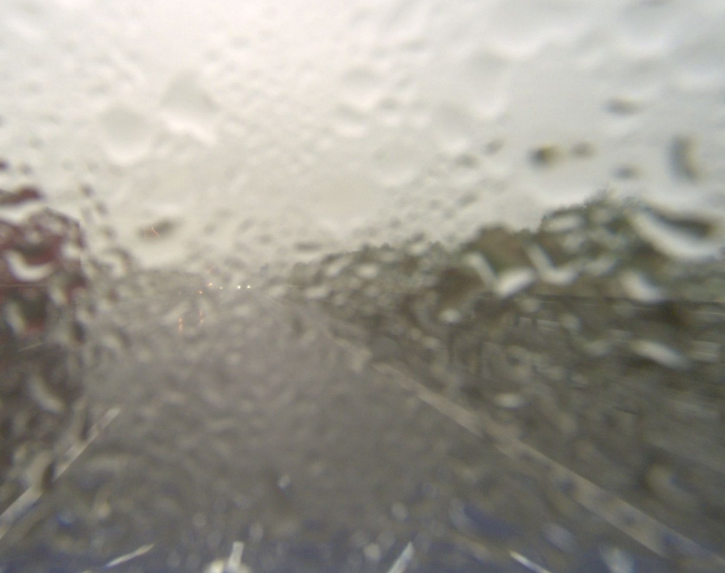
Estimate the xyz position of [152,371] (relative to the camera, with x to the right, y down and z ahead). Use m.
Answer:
(-3.96, 1.58, 8.98)

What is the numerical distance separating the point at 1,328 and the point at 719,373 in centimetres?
1430

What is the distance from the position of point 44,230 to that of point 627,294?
44394mm

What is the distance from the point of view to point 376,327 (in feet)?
55.7

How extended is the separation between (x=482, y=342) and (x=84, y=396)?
653 cm

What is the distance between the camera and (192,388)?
7.50 m

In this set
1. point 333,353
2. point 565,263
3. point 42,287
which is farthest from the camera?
point 565,263

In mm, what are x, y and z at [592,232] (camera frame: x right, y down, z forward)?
(27523, -6891, 74960)

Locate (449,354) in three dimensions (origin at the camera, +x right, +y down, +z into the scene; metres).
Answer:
(1.61, 1.42, 11.64)

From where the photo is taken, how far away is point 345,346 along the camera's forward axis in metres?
12.6

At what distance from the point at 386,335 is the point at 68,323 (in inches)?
423

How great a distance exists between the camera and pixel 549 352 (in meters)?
7.59

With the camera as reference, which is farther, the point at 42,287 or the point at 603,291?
the point at 603,291

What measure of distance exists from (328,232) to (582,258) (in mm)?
67320

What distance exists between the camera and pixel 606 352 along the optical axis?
12.3 meters

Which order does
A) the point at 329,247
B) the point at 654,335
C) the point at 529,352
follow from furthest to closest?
1. the point at 529,352
2. the point at 654,335
3. the point at 329,247

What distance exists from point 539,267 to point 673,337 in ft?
210

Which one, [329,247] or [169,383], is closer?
[329,247]

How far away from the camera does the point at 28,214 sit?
12.8 meters

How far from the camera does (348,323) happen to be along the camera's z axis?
62.2 feet

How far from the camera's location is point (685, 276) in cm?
5343

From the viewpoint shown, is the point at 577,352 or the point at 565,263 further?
the point at 565,263

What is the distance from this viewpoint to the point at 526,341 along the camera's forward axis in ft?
26.7
